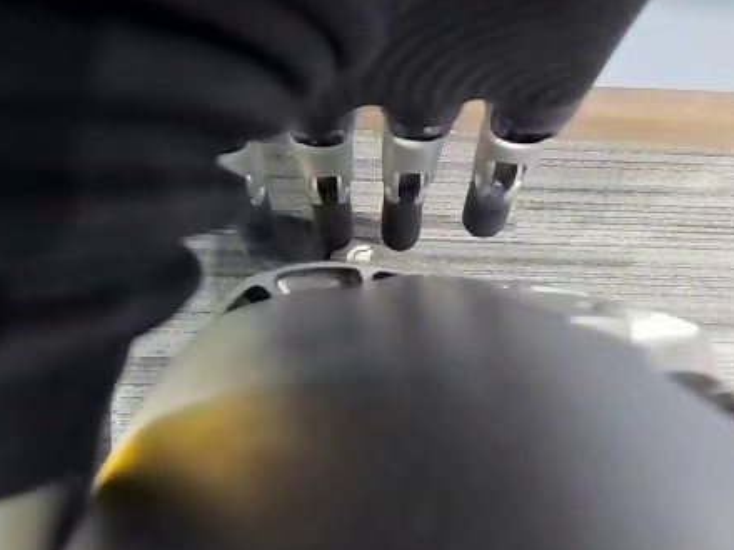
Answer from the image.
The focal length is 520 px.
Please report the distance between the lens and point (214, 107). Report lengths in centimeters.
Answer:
Approximately 6.3 cm.
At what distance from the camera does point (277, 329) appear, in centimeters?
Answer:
Approximately 11.8 cm.
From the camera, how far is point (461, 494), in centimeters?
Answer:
Approximately 6.6 cm.
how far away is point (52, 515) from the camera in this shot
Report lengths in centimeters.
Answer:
Approximately 5.6 cm.
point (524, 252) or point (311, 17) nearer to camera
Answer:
Point (311, 17).
